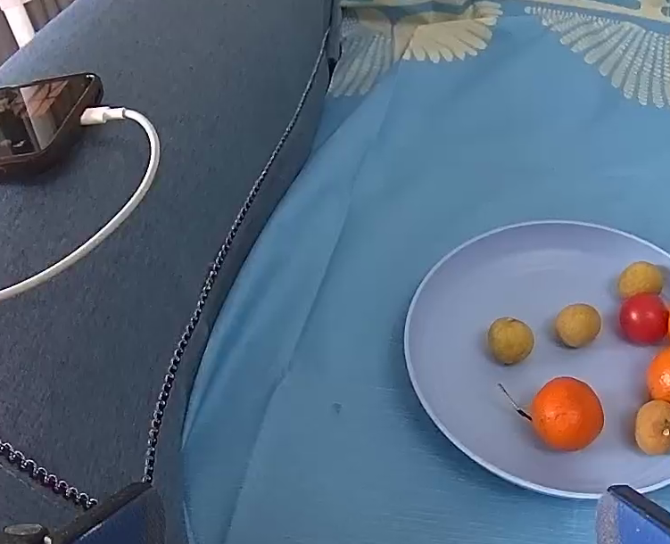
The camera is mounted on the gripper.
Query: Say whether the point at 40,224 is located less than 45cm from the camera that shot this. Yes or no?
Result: Yes
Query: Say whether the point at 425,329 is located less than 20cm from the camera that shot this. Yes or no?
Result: No
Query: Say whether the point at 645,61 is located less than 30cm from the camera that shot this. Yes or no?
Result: No
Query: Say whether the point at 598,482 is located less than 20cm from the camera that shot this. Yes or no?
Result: No
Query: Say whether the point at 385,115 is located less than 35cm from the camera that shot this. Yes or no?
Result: No
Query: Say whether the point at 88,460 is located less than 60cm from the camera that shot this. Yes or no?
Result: Yes
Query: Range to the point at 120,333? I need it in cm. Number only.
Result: 31.6
